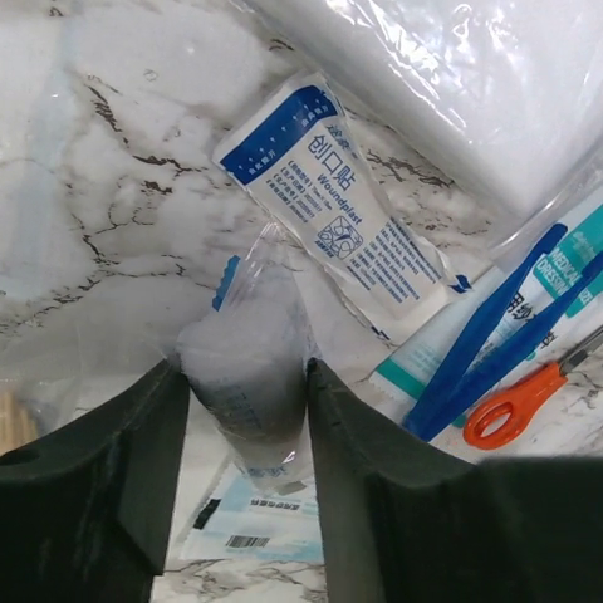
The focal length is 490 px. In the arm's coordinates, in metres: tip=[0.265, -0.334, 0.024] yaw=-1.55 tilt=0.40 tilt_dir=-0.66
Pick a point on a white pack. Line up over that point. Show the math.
White pack: pixel (295, 157)
Going straight down, the gripper lands at: (248, 369)
Error right in the image ≈ 0.012 m
Error up in the image ≈ 0.064 m
Image right, in the arm's axes = (cos(yaw), sin(yaw)) = (cos(-1.55), sin(-1.55)) = (0.021, -1.000)
Image up, in the arm's axes = (-sin(yaw), cos(yaw)) = (1.000, 0.021)
Move = error right × image right + error up × image up = 0.012 × (0.021, -1.000) + 0.064 × (1.000, 0.021) = (0.064, -0.011) m
New position = tip + move = (0.265, -0.334) + (0.064, -0.011) = (0.329, -0.345) m
Length of the move = √(0.064² + (-0.011)²) = 0.065 m
Lined up before moving (within 0.02 m)? 0.065 ≥ 0.02, so no
